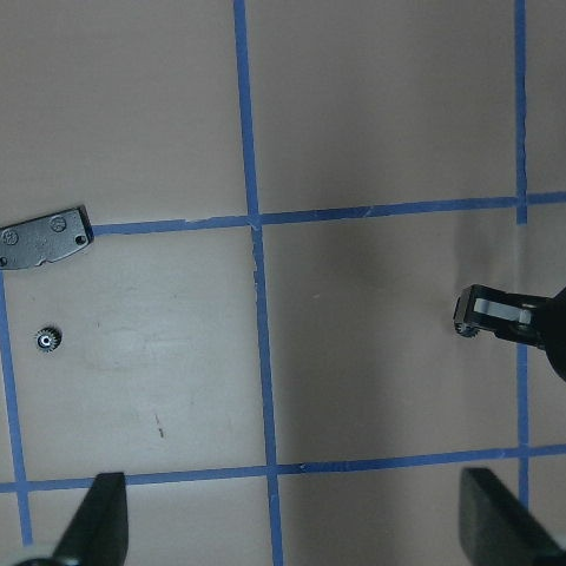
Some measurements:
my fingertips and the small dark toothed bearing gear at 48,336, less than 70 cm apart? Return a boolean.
True

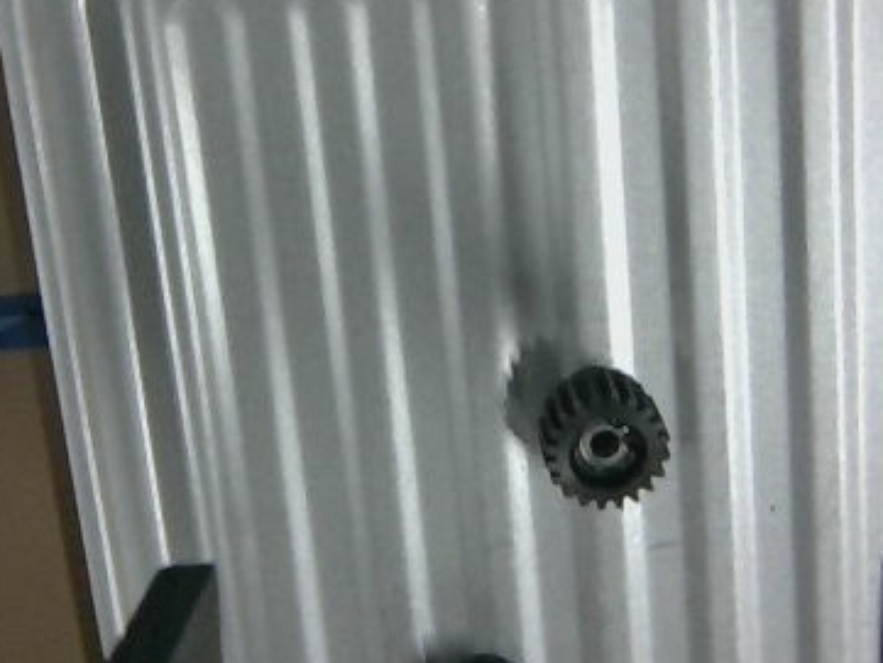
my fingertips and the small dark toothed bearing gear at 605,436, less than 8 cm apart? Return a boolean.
True

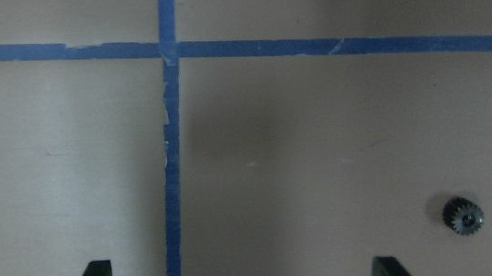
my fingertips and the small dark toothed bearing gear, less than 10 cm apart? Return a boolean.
False

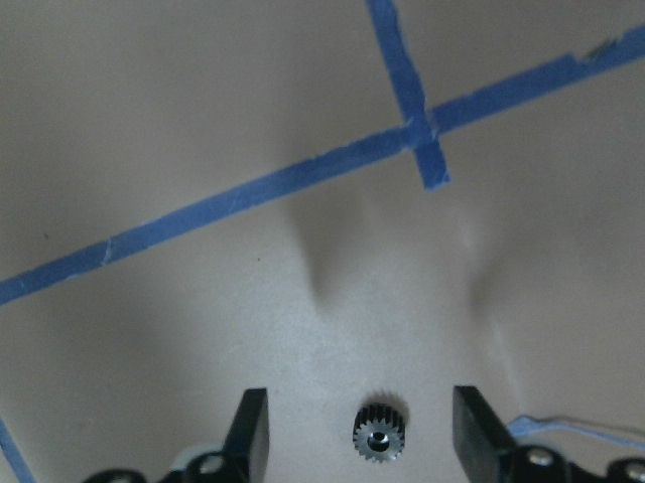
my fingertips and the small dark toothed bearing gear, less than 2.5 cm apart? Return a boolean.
False

